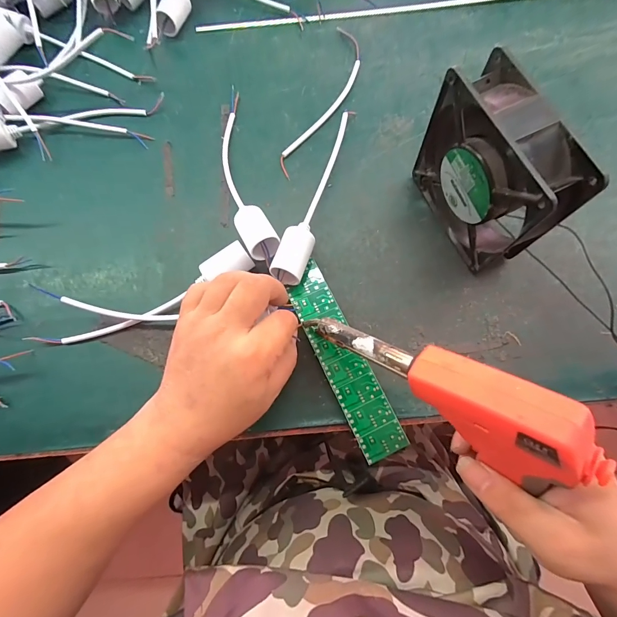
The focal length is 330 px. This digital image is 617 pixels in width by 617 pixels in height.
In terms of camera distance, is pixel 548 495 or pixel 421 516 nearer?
pixel 548 495

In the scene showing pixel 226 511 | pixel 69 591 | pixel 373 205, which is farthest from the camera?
pixel 226 511

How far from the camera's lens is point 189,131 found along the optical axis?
35.8 cm

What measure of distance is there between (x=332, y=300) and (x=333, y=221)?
0.086 metres

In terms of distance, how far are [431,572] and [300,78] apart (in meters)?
0.476

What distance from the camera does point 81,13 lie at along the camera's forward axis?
1.285 feet

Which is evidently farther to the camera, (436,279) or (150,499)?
(436,279)

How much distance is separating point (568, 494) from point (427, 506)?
143 mm

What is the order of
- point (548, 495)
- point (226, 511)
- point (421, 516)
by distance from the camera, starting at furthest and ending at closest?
1. point (226, 511)
2. point (421, 516)
3. point (548, 495)

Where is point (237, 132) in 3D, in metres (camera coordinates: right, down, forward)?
(-0.076, -0.189, 0.356)

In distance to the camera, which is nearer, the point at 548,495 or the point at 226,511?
the point at 548,495

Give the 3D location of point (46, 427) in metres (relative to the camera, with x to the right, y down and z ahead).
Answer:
(-0.227, 0.103, 0.288)

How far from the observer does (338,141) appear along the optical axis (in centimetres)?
33.0

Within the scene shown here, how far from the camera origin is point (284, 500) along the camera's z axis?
1.038 feet

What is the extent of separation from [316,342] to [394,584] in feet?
0.577

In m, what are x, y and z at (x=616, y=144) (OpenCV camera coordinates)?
(0.312, -0.166, 0.336)

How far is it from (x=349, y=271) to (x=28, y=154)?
373 mm

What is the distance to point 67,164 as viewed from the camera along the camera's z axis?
0.358 m

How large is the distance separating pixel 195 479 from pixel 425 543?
0.275 meters

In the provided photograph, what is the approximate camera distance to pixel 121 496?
209 mm

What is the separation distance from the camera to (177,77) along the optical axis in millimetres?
381

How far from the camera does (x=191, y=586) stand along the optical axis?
201 millimetres

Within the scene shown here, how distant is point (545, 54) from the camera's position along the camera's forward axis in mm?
370
